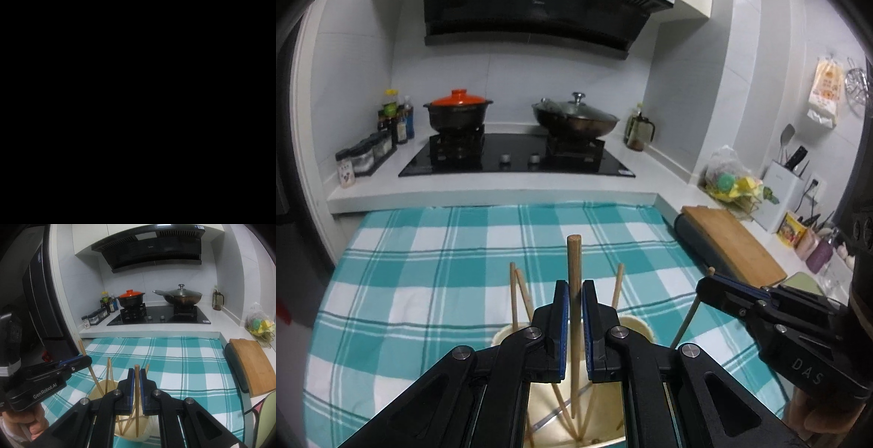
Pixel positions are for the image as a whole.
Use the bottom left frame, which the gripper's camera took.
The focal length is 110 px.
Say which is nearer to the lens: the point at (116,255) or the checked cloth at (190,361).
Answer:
checked cloth at (190,361)
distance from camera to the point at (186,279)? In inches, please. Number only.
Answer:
31.7
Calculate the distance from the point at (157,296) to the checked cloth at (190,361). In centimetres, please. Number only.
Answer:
82.0
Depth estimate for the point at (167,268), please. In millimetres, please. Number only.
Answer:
804
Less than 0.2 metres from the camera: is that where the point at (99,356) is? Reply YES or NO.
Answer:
NO
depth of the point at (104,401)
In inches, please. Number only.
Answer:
2.8
